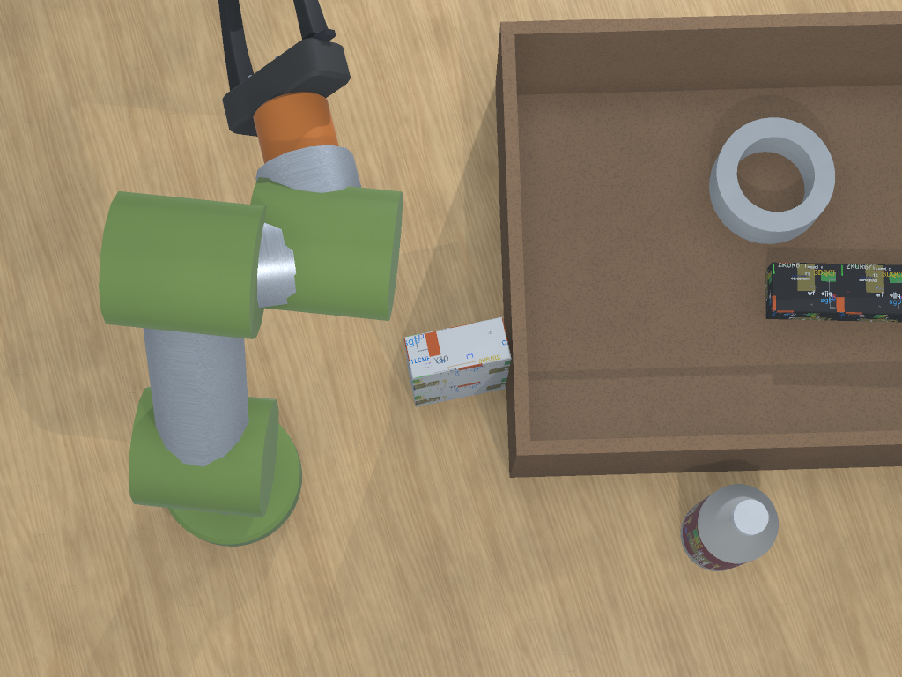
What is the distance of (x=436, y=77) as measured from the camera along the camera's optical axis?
1.725m

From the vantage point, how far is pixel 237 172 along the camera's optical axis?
1.705m

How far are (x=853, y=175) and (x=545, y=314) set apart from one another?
34.2 cm

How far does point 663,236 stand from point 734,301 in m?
0.095

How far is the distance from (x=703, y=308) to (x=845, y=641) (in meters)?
0.348

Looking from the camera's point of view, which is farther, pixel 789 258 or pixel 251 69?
pixel 789 258

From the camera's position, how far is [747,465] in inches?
63.29

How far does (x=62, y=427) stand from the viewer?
1654 millimetres

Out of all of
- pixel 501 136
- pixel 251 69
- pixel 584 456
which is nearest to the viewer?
pixel 251 69

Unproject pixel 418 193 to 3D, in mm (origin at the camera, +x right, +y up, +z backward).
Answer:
(-32, 145, -1701)

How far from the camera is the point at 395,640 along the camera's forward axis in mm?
1616

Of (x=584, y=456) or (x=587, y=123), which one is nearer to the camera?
(x=584, y=456)

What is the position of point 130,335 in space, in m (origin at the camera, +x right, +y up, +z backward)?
(-0.315, 0.003, -1.672)

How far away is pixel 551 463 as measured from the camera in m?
1.542

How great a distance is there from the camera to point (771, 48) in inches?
63.35

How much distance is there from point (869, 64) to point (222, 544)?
2.561ft

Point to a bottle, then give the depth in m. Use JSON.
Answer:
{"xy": [729, 528], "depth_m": 1.474}

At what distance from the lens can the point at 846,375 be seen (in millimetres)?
1664
